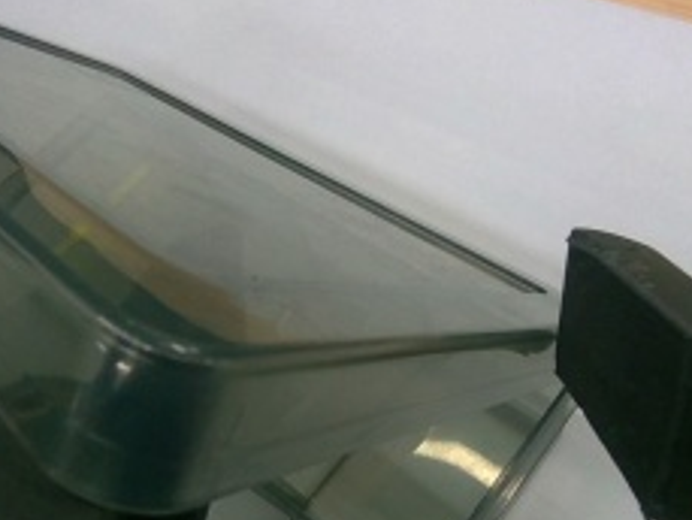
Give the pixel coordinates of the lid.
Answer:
(170,264)

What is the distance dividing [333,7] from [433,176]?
0.393 ft

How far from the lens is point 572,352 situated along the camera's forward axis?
9.7cm

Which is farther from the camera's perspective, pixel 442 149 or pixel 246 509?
pixel 442 149

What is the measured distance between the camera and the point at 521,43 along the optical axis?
271 mm

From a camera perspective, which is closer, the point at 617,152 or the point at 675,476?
the point at 675,476

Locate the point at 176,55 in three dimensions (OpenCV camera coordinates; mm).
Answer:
(-82, -98, 324)

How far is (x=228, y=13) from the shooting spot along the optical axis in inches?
13.16

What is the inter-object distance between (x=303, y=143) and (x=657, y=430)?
0.21 m

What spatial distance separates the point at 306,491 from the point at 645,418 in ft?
0.42

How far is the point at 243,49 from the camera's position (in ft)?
1.03

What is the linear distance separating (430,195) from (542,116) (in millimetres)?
53

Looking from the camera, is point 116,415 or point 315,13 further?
point 315,13

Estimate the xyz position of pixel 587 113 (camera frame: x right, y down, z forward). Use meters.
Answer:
(0.089, -0.054, 0.243)

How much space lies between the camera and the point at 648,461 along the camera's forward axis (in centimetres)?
8.1

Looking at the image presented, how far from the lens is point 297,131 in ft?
0.90

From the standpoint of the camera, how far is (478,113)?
256 millimetres

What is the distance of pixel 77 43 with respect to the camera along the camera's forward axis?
1.149 feet
